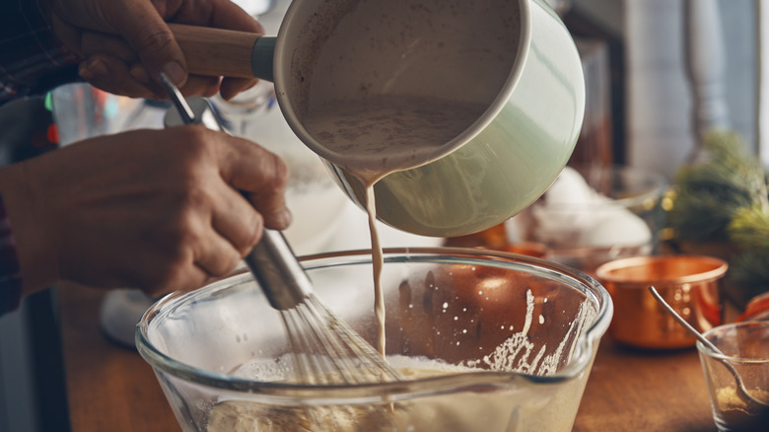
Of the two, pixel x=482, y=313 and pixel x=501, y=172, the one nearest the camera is pixel x=501, y=172.
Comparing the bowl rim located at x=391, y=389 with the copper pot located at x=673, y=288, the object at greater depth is the copper pot.
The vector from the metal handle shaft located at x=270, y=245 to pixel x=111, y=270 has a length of 97 mm.
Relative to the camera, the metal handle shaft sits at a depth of 644 mm.
